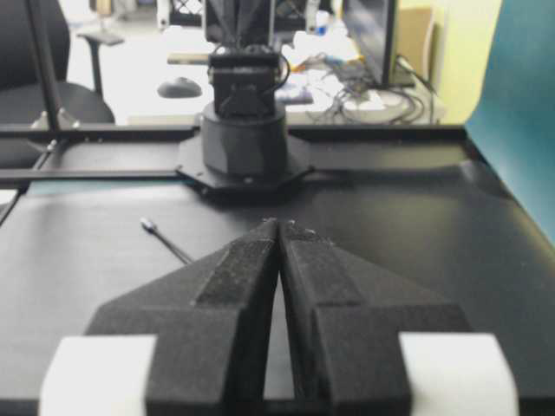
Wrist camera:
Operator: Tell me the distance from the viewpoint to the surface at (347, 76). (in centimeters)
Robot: 119
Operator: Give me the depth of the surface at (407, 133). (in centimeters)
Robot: 85
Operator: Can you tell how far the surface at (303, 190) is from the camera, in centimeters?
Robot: 71
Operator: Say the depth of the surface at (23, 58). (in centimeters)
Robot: 163
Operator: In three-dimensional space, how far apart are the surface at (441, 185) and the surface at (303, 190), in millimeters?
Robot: 181
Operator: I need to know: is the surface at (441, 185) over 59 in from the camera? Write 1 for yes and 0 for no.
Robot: 0
